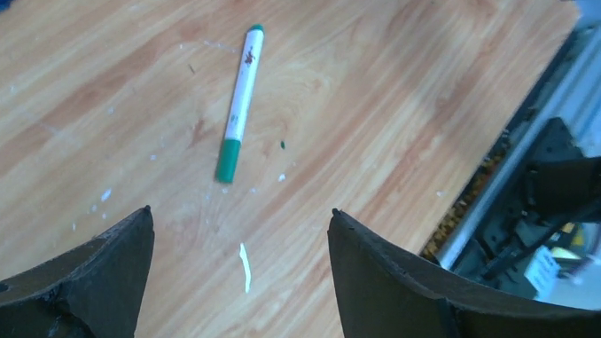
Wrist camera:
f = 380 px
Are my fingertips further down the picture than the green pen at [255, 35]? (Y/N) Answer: Y.
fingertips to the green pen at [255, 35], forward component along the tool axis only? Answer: 178 millimetres or so.
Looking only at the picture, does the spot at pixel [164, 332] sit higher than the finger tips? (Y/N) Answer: N.
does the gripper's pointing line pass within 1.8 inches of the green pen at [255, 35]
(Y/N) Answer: Y
